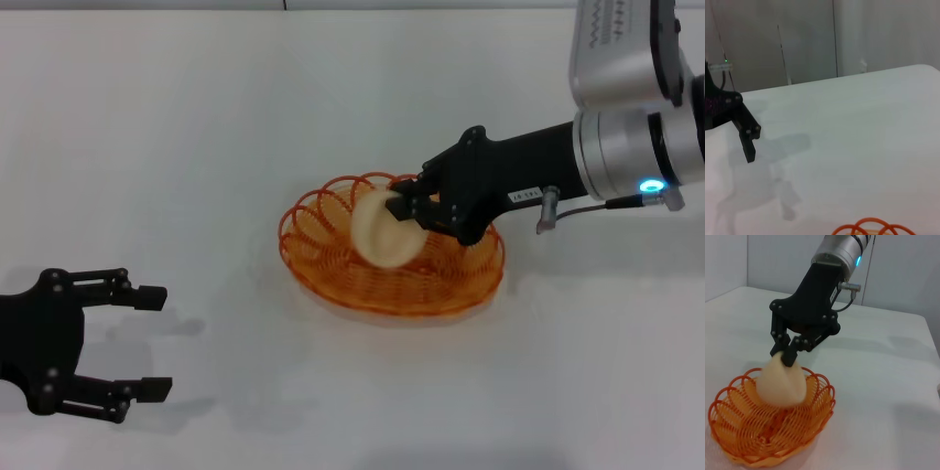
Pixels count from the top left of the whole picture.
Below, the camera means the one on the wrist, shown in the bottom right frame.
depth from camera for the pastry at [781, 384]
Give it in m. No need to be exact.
Looks like 0.33 metres.
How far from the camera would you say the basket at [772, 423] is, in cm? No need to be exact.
The camera is 36 centimetres from the basket at [772, 423].
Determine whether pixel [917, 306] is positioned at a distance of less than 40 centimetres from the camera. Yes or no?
no
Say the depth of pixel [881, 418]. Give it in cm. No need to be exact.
It's about 43 centimetres away.
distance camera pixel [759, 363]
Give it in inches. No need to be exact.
That's 21 inches.
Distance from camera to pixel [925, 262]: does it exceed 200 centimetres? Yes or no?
no
